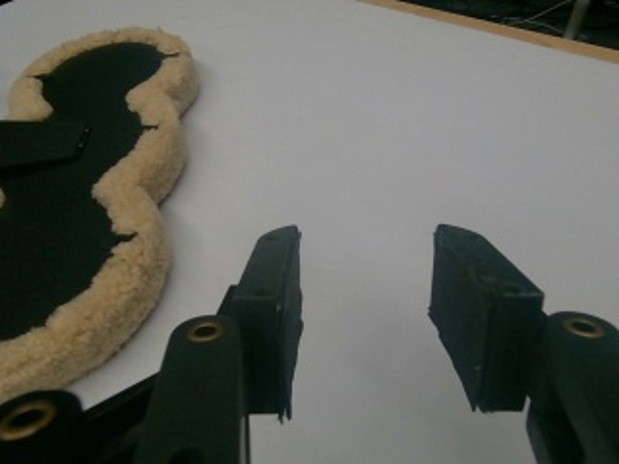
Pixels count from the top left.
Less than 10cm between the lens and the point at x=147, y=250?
no
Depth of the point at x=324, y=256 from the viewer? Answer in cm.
22.6cm
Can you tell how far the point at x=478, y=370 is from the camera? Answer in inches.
2.9in
